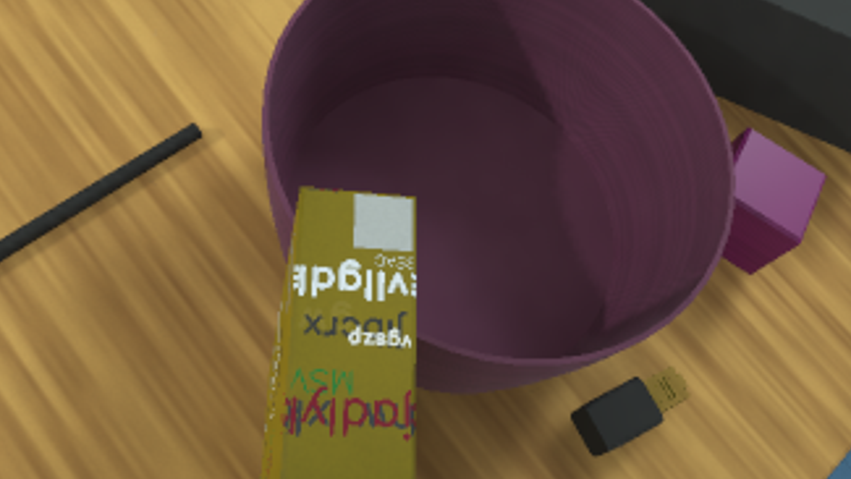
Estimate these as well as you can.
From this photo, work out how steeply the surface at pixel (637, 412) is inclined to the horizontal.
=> 1 deg
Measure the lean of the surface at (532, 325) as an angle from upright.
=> 90 deg
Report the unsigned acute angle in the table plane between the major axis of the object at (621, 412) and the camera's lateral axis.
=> 28 deg
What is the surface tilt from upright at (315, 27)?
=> 4 deg
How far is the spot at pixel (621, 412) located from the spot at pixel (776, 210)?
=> 9.1 centimetres
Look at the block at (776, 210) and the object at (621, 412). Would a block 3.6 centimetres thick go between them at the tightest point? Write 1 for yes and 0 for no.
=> 1
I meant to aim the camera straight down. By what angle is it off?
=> 26 deg
